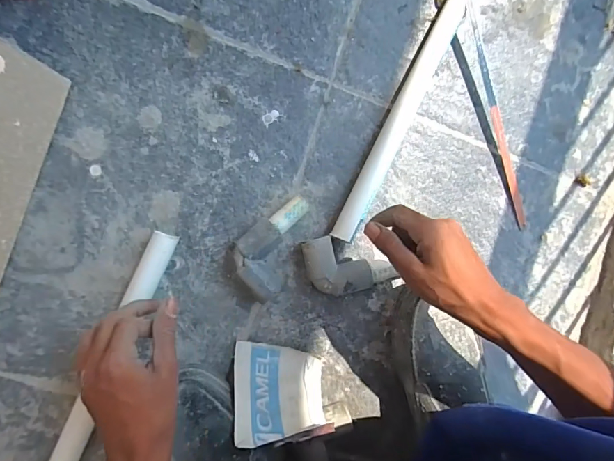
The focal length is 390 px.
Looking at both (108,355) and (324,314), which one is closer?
(108,355)

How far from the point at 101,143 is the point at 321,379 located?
13.69 inches

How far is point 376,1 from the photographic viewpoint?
44.7 centimetres

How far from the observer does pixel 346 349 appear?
0.453 metres

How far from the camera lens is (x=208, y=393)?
385 mm

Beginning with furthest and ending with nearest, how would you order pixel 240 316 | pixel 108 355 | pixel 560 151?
pixel 560 151 > pixel 240 316 > pixel 108 355

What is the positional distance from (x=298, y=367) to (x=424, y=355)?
5.39 inches

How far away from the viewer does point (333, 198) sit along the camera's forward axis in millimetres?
445

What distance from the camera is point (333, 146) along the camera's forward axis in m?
0.444

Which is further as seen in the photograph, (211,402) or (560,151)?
(560,151)

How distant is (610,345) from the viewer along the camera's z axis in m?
0.474

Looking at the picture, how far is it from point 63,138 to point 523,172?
1.697ft

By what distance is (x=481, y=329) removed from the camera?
0.311 m

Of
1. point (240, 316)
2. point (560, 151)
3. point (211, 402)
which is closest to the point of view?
point (211, 402)

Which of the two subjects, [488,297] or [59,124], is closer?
[488,297]

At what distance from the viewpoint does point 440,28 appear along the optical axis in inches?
17.25

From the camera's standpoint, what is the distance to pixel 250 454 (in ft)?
1.249

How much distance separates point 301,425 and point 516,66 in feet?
1.585

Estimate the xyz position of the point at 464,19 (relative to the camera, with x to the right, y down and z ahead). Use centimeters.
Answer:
(18.3, -24.4, 45.6)

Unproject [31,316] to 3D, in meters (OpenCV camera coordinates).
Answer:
(-0.277, 0.087, 0.395)

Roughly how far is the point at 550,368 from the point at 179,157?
15.20 inches

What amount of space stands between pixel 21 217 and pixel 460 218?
471mm

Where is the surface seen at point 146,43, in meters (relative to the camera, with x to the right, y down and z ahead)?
(-0.166, -0.193, 0.406)
